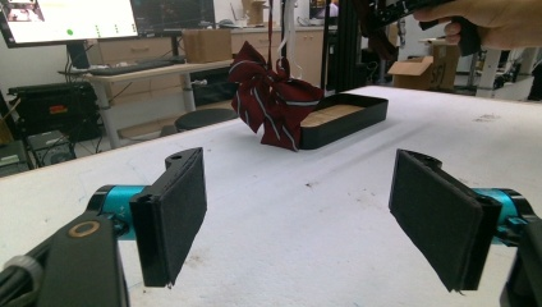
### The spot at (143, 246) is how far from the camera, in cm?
Around 6.9cm.

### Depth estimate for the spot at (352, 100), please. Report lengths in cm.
Around 49.6cm.

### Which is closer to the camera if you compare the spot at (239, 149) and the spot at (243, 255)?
The spot at (243, 255).

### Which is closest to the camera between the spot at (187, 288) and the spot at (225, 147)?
The spot at (187, 288).

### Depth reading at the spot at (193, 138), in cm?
Around 41.2cm.

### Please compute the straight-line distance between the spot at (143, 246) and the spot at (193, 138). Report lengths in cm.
Around 35.6cm.

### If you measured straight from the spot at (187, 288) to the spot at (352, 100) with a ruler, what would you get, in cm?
Around 42.2cm.

